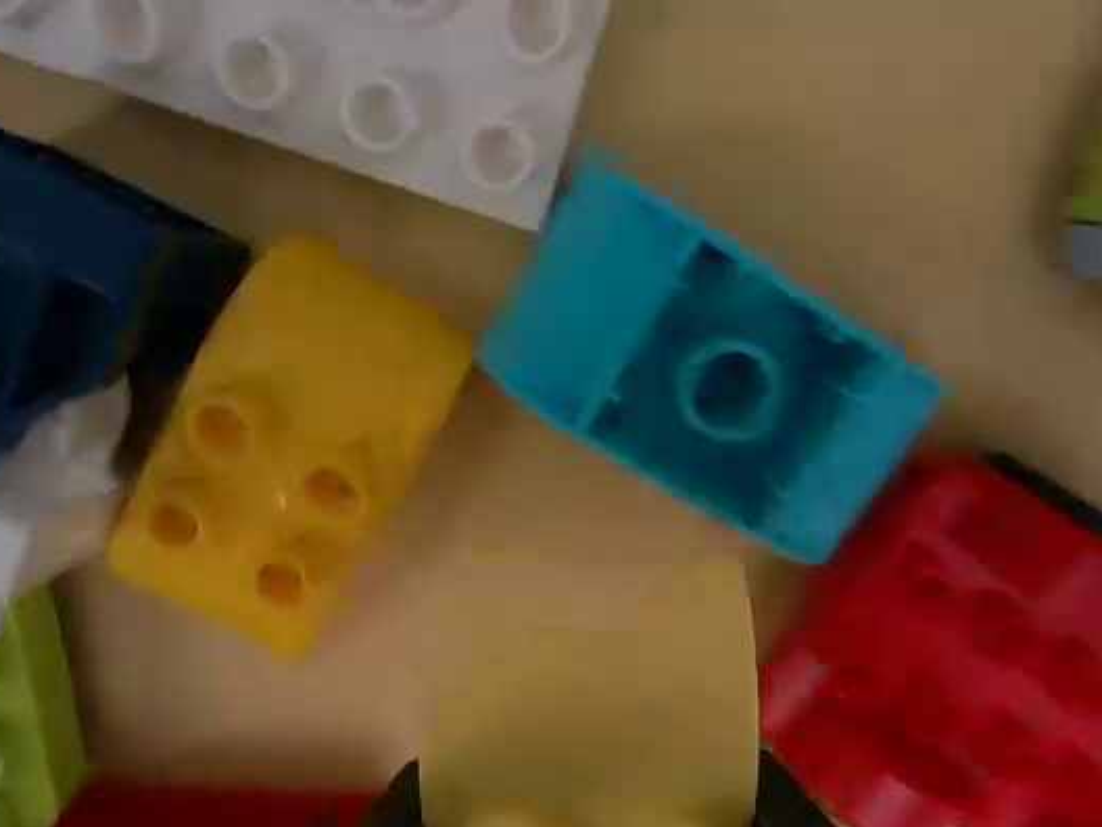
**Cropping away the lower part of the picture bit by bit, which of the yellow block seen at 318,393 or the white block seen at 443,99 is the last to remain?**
the white block

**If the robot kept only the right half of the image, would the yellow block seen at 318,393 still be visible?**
no

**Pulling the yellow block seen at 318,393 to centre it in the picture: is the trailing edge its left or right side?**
left

